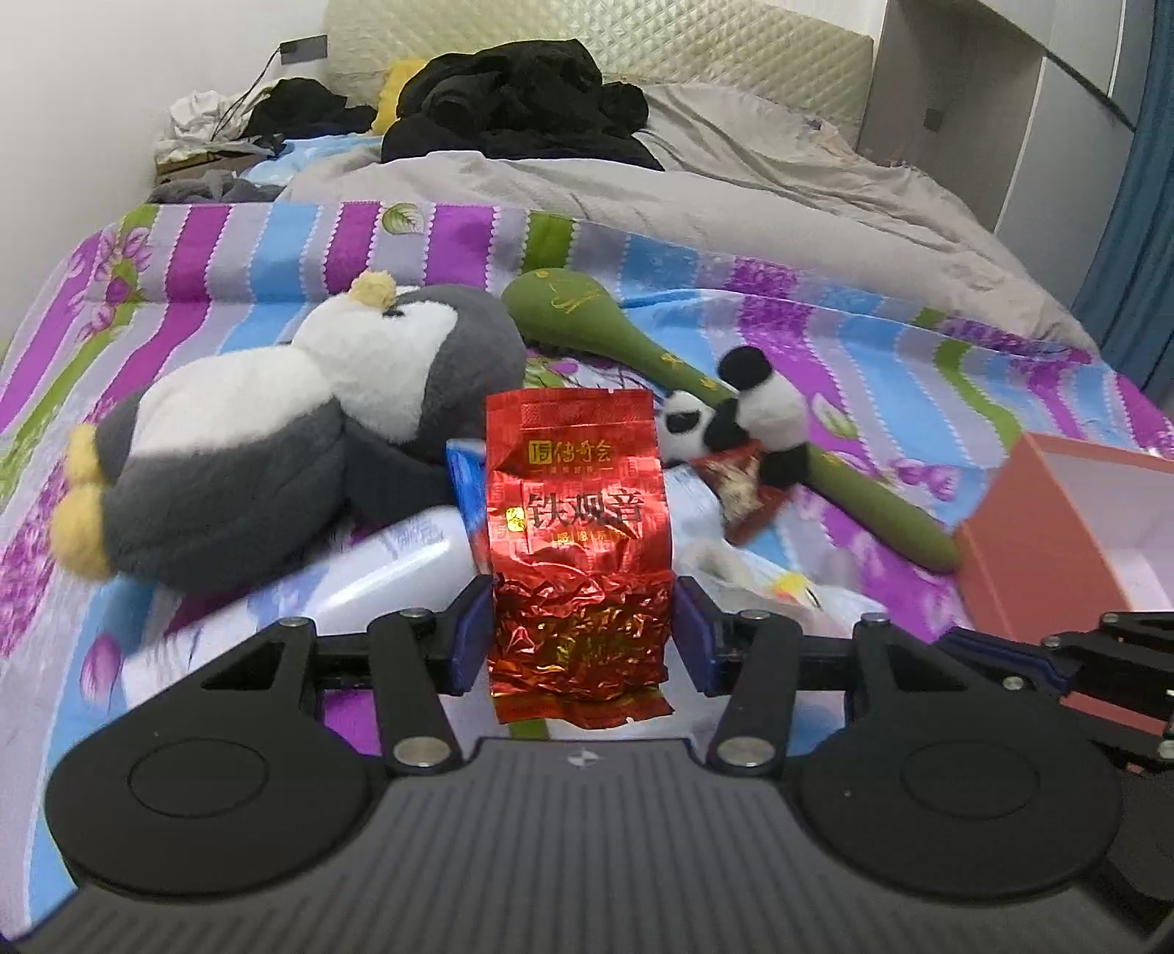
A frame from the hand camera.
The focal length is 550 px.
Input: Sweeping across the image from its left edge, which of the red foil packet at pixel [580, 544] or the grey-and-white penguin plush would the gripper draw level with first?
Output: the grey-and-white penguin plush
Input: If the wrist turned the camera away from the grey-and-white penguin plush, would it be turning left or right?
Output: right
